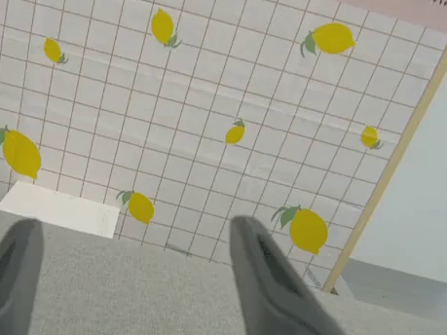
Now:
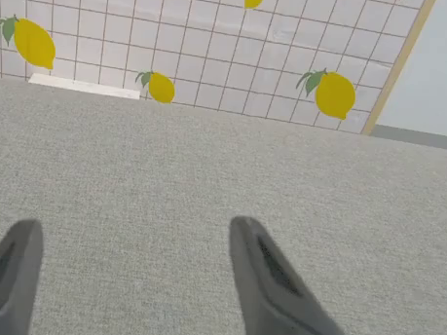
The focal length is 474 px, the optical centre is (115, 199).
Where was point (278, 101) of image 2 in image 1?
hidden
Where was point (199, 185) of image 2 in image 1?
out of view
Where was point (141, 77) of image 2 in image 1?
[122, 195]
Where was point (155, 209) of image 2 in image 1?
out of view
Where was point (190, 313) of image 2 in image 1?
out of view
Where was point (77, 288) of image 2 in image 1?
out of view
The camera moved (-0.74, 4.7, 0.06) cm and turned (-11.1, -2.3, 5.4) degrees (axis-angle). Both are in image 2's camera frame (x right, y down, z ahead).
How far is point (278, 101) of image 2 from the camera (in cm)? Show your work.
In image 1: hidden, so can't triangulate
Estimated depth ≈ 95.4 cm
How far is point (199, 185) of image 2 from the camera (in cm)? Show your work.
In image 1: out of view, so can't triangulate
Estimated depth ≈ 32.2 cm
